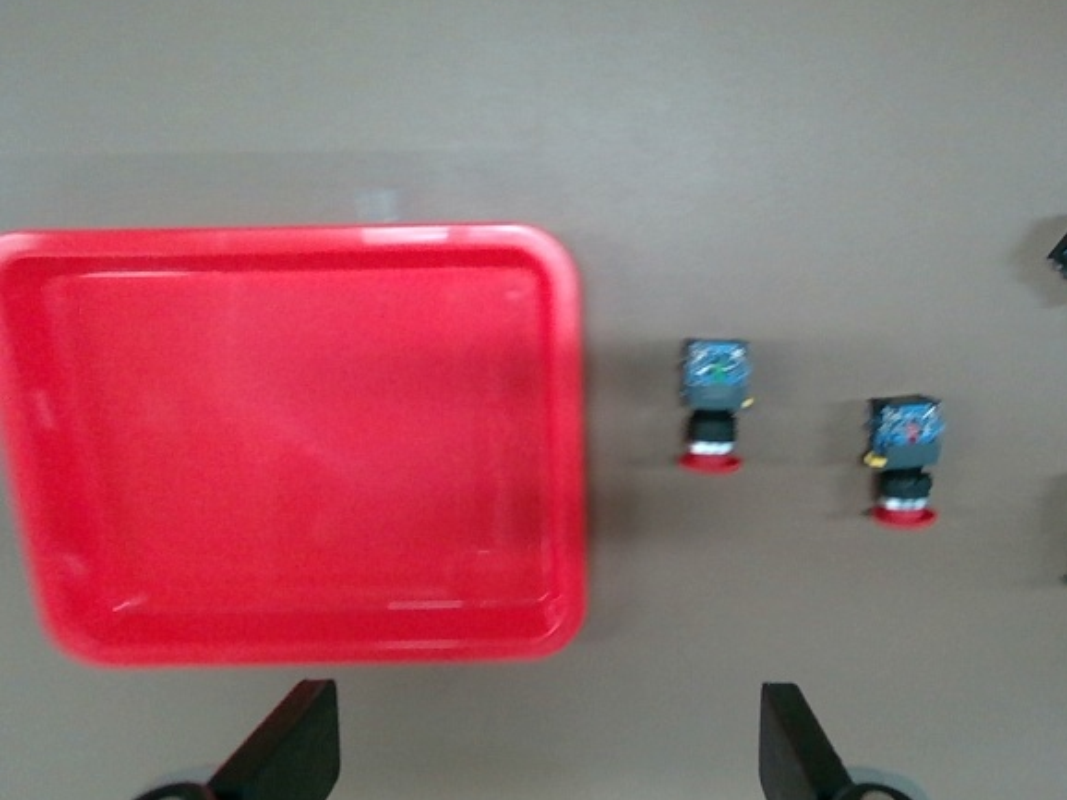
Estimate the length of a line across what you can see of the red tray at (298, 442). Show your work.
True size ≈ 25.8 cm
Opposite edges: (288, 229), (295, 660)
Apparent size = sqrt((295 - 288)^2 + (660 - 229)^2) = 431 px
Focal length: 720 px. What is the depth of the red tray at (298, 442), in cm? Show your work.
Depth = focal length * true size / apparent size = 720 * 25.8 / 431 = 43.1 cm
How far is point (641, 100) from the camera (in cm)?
39.5
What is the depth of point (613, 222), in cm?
41.1
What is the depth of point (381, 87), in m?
0.390
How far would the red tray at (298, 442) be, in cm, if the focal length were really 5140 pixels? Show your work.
Depth = focal length * true size / apparent size = 5140 * 25.8 / 431 = 307.7 cm
